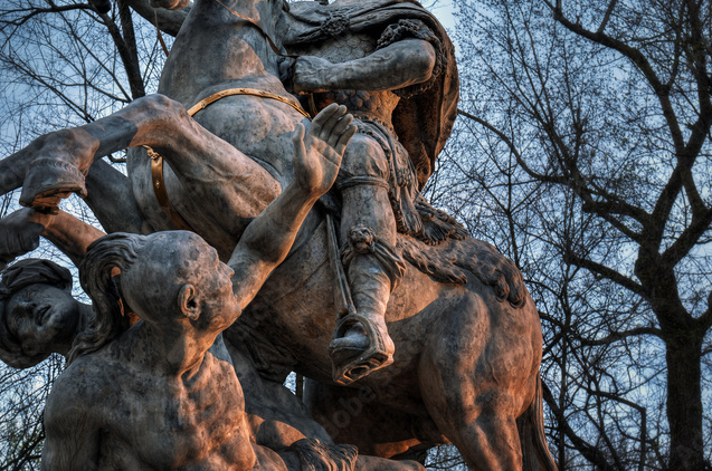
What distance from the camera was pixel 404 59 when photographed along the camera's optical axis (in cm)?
409

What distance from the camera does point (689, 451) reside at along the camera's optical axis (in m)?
8.72

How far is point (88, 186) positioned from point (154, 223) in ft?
0.90

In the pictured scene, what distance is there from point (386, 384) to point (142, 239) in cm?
135

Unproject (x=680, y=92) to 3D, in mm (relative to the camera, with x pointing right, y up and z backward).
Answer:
(3158, 1407, -10774)

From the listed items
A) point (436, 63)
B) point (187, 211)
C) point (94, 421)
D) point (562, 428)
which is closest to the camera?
point (94, 421)

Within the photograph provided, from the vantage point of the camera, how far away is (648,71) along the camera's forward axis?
11.0 m

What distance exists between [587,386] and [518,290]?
495 centimetres

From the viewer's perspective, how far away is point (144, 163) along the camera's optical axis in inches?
149

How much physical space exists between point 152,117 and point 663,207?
309 inches

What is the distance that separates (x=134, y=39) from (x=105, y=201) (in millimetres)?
6935

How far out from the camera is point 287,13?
4324 millimetres

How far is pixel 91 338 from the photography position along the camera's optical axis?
3.04 meters

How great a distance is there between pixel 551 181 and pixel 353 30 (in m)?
6.20

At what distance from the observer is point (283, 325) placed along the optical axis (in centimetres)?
382

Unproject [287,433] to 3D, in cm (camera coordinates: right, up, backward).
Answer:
(-23, -65, -359)

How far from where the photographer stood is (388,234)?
3.69 m

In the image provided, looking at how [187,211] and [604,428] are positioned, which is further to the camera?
[604,428]

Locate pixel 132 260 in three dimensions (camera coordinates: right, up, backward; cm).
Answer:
(-61, -7, -292)

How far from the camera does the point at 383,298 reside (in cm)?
357

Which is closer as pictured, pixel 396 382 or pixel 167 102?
pixel 167 102

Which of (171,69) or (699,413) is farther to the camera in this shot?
(699,413)

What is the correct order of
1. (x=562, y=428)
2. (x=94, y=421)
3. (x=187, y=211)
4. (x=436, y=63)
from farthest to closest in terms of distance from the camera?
(x=562, y=428)
(x=436, y=63)
(x=187, y=211)
(x=94, y=421)
